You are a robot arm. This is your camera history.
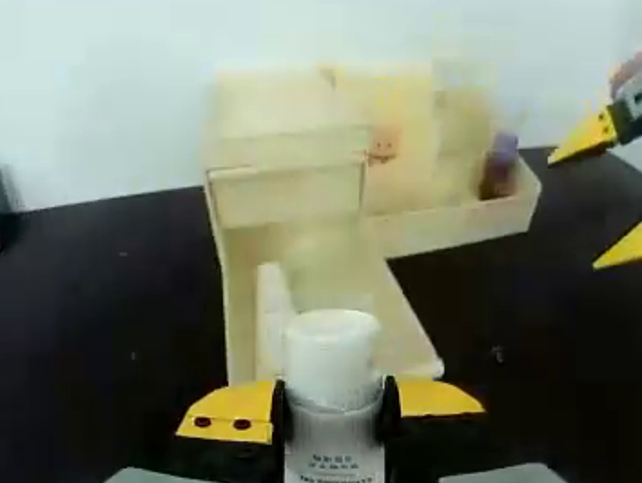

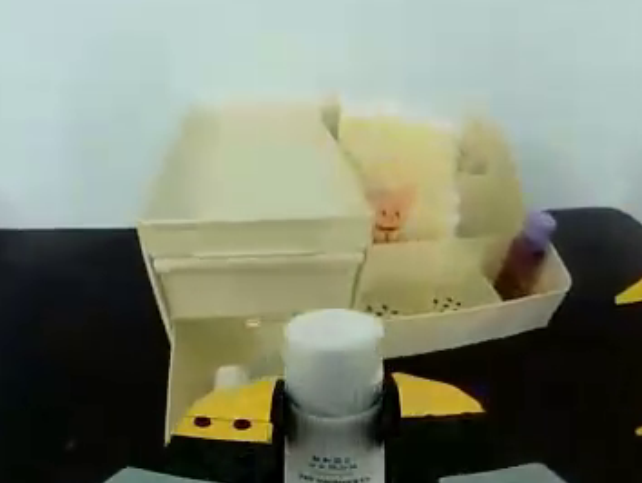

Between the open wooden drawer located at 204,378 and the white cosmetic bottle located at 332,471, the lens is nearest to the white cosmetic bottle.
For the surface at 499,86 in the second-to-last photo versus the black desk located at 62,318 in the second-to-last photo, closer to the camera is the black desk located at 62,318 in the second-to-last photo.
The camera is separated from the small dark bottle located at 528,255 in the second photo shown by 12.3 inches.
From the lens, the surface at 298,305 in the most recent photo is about 10.0 inches away.
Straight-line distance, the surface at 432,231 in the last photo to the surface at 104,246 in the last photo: 14.3 inches.
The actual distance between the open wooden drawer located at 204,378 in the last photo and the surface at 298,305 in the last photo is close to 3.5 inches.
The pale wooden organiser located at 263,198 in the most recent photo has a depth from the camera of 8.9 inches.
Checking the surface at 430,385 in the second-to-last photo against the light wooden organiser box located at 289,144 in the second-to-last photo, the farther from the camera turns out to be the light wooden organiser box located at 289,144 in the second-to-last photo.
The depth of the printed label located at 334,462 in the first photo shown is 3.8 inches.
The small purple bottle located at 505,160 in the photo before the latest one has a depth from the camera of 14.9 inches.
